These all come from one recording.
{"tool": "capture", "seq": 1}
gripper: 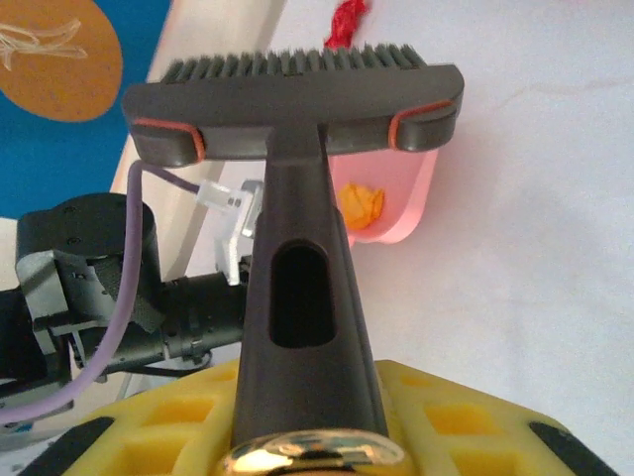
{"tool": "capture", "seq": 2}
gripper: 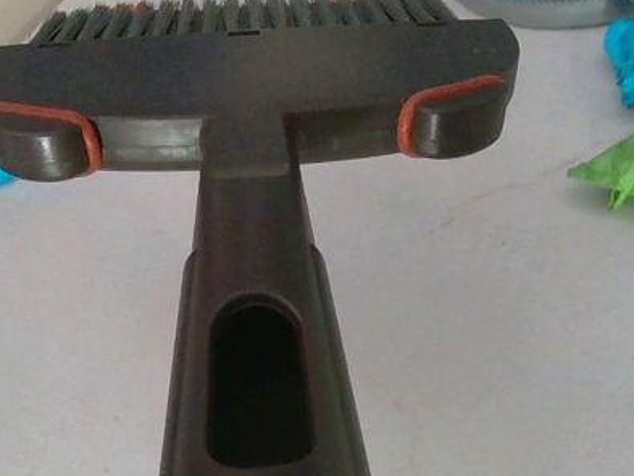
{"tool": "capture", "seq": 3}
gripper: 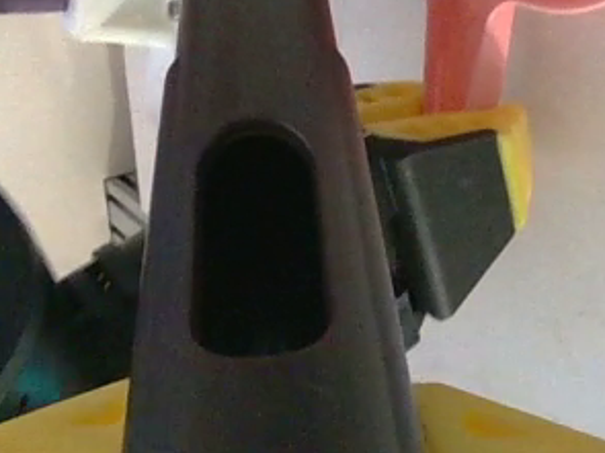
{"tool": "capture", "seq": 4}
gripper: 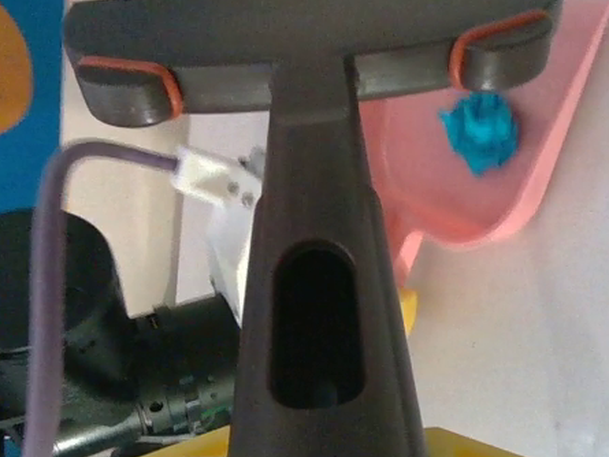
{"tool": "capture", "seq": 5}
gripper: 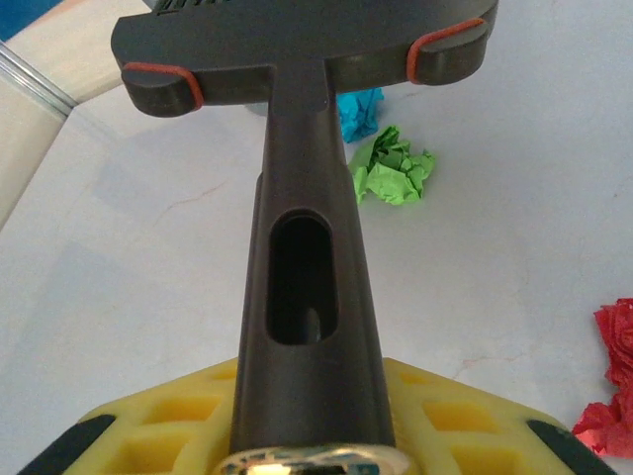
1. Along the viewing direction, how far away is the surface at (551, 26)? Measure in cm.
approx. 27.4 centimeters
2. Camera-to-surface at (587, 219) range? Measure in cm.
approx. 20.2 centimeters
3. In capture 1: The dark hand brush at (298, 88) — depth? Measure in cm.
approx. 15.3 centimeters
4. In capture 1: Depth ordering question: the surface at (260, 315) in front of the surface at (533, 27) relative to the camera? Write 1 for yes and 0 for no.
1
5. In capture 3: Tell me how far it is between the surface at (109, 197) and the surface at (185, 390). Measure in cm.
approx. 63.6 centimeters
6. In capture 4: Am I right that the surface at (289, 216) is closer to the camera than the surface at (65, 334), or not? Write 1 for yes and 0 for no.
1
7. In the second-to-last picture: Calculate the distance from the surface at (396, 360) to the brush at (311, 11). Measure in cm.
approx. 11.2 centimeters
